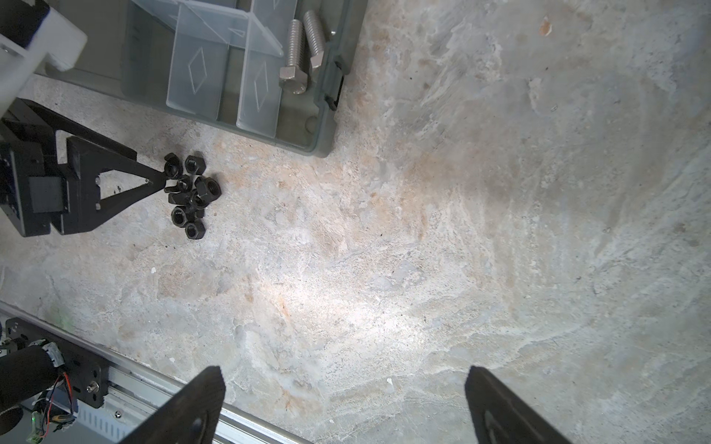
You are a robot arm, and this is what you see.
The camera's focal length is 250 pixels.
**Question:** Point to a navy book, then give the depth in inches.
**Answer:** I can't find the navy book in this picture.

**Question:** Point to the containers, then give the depth in inches.
**Answer:** (257, 84), 7.8 inches

